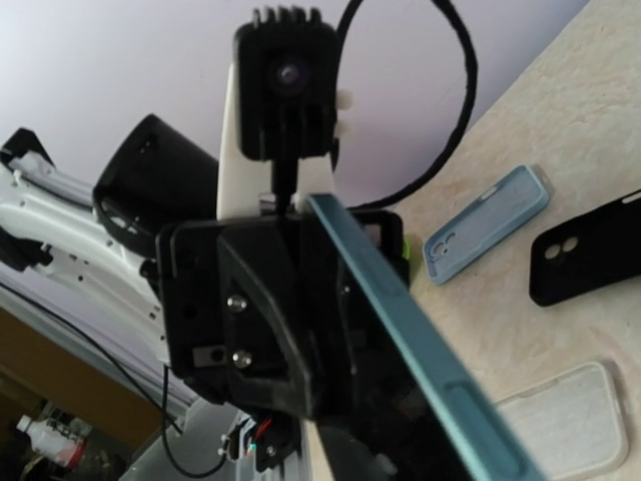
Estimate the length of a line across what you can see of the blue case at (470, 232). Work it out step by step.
True span ≈ 15.5 cm
Endpoints: (426, 266), (540, 180)
Span in pixels = √((540 − 426)² + (266 − 180)²) = 143 px
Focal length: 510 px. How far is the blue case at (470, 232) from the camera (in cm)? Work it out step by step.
Depth = focal length × true span / span in pixels = 510 × 15.5 / 143 = 55.3 cm
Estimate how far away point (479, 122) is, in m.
0.694
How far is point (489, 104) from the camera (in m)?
0.738
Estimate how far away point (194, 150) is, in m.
0.270
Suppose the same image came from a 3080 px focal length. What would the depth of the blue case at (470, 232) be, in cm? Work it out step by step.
Depth = focal length × true span / span in pixels = 3080 × 15.5 / 143 = 333.8 cm
